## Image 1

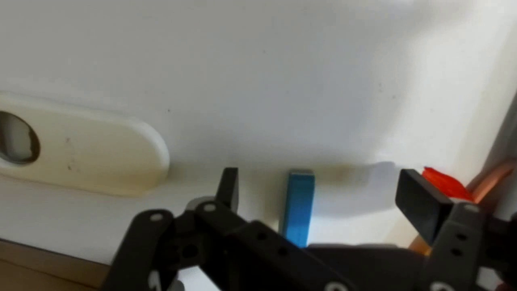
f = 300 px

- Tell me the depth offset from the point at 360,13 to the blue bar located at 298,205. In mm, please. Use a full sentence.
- Seen from the camera, the blue bar located at 298,205 lies further off than the point at 360,13 by about 32 millimetres.
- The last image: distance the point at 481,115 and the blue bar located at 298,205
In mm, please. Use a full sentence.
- The segment joining the point at 481,115 and the blue bar located at 298,205 has a length of 106 millimetres.
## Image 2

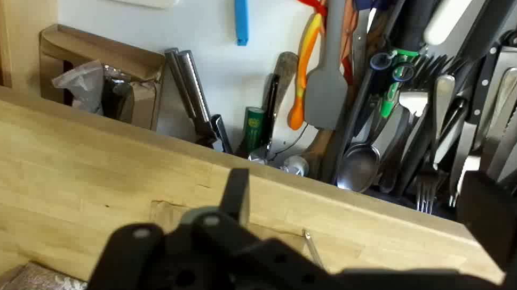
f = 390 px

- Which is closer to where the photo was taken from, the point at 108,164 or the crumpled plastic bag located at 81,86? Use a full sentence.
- Of the point at 108,164 and the crumpled plastic bag located at 81,86, the one in front from the camera's view is the point at 108,164.
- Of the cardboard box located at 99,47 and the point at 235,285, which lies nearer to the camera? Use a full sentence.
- Of the cardboard box located at 99,47 and the point at 235,285, the shallower in depth is the point at 235,285.
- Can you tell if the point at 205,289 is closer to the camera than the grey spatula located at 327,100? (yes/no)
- Yes.
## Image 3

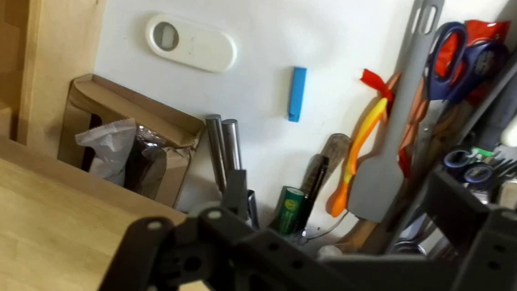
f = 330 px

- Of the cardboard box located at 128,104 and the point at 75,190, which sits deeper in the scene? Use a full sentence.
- Of the cardboard box located at 128,104 and the point at 75,190, the one with the larger depth is the cardboard box located at 128,104.
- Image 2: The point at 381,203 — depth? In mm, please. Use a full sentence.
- Relative to the camera, the point at 381,203 sits at a depth of 394 millimetres.
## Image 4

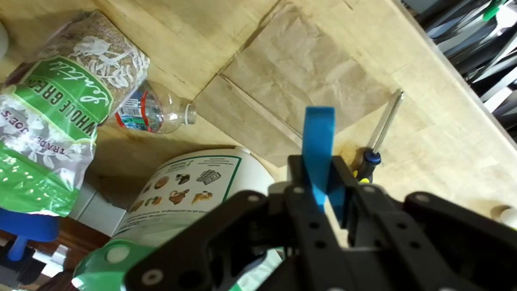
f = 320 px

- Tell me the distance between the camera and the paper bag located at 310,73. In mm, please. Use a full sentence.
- The paper bag located at 310,73 is at a depth of 350 millimetres.
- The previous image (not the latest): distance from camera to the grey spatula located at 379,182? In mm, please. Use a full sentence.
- Seen from the camera, the grey spatula located at 379,182 lies at a depth of 393 millimetres.
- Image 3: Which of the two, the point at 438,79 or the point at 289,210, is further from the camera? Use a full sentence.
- Out of the point at 438,79 and the point at 289,210, the one further from the camera is the point at 289,210.
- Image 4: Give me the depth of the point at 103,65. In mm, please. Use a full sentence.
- From the lens, the point at 103,65 is about 308 millimetres away.
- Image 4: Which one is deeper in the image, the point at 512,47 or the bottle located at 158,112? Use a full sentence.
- For the bottle located at 158,112 versus the point at 512,47, the deeper object is the point at 512,47.
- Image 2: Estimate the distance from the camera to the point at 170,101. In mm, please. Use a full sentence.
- The estimated depth of the point at 170,101 from the camera is 569 millimetres.
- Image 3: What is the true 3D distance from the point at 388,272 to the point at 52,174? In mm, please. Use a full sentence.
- The vector from the point at 388,272 to the point at 52,174 has a length of 247 millimetres.
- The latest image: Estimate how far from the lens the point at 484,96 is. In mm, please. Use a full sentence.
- The point at 484,96 appears at a camera distance of 498 millimetres.
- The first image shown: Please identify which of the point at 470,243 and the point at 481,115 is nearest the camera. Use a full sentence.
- Comparing the point at 470,243 and the point at 481,115, the smaller distance from the camera belongs to the point at 470,243.
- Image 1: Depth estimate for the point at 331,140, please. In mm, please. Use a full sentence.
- The picture puts the point at 331,140 at a depth of 159 millimetres.
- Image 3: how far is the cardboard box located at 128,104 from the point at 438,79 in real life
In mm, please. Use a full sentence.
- The direct distance between the point at 438,79 and the cardboard box located at 128,104 works out to 351 millimetres.
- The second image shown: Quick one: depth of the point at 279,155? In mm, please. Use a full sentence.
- Measured from the camera, the point at 279,155 is 585 millimetres away.
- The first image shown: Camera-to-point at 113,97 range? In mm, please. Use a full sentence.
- Along the camera's viewing axis, the point at 113,97 is 149 millimetres out.
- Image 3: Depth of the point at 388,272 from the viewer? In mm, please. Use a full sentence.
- As far as I can tell, the point at 388,272 is 89 millimetres from the camera.
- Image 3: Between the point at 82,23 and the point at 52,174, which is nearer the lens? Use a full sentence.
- Of the point at 52,174 and the point at 82,23, the shallower in depth is the point at 52,174.
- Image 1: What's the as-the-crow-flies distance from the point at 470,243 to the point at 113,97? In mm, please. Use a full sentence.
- In the real scene, the point at 470,243 and the point at 113,97 are separated by 159 millimetres, point to point.
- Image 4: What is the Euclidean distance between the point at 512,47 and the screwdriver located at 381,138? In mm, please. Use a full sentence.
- The screwdriver located at 381,138 lies at a distance from the point at 512,47 of about 249 millimetres.
